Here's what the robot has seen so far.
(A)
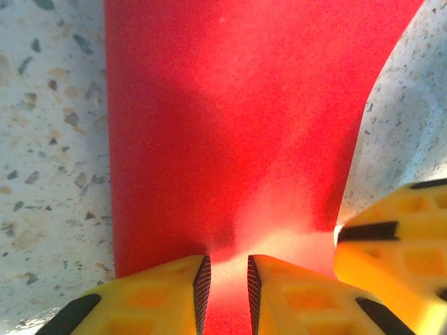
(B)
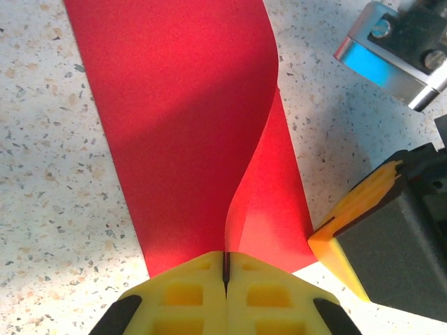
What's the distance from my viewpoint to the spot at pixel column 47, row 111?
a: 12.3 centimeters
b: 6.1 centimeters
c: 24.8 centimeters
a
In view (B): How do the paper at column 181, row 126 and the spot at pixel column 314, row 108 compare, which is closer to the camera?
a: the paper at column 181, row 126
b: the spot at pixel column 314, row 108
a
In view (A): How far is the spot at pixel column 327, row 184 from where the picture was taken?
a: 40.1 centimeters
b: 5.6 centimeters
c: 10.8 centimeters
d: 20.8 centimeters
c
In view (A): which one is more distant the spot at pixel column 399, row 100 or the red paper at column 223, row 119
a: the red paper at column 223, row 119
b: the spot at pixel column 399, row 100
b
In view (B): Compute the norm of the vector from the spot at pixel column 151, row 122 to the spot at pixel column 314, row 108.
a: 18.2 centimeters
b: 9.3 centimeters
b
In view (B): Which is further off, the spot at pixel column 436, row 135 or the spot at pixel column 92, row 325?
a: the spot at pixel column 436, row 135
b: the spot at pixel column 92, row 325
a
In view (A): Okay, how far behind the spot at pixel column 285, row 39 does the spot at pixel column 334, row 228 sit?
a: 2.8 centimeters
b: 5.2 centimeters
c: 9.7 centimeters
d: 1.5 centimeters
b
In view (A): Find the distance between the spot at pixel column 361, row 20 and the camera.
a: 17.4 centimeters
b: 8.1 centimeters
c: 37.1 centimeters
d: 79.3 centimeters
b
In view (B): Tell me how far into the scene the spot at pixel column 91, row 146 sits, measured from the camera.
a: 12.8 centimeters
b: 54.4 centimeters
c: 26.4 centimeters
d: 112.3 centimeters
a
